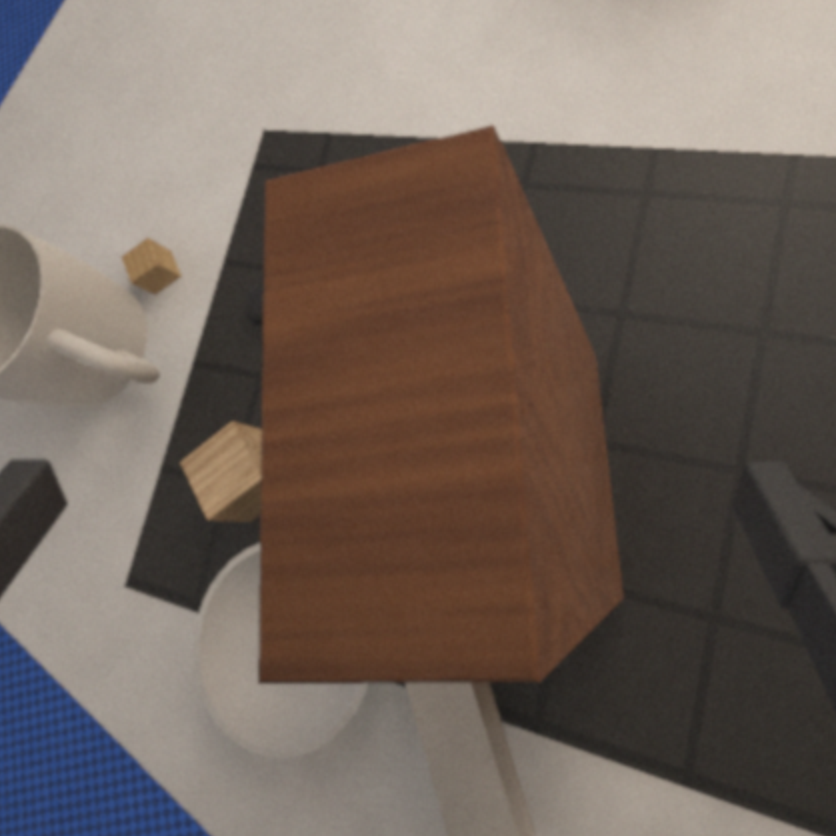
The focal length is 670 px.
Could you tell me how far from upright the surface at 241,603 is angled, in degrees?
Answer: 46
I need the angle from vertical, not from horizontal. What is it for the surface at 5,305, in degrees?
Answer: 5
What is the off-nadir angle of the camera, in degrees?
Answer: 24
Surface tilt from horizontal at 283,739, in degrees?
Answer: 56
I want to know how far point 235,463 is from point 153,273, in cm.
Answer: 12.9
